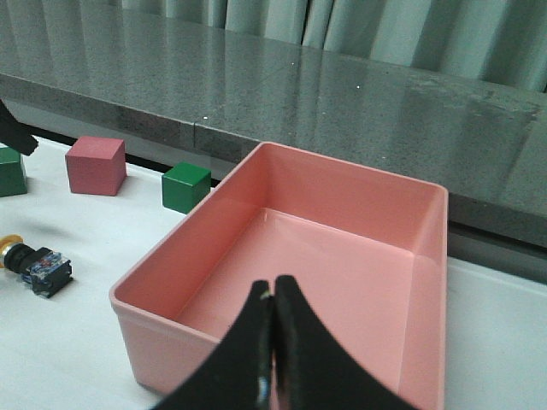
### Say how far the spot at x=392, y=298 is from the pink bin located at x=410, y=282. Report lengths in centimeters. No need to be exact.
4 cm

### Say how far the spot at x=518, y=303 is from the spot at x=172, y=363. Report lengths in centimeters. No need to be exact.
41 cm

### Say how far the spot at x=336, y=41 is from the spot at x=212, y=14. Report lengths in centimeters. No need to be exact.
36 cm

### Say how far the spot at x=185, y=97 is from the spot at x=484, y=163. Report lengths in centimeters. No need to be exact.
46 cm

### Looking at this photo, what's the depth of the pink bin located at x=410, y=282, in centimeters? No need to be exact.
50 cm

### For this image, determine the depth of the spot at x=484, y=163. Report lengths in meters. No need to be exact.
0.60 m

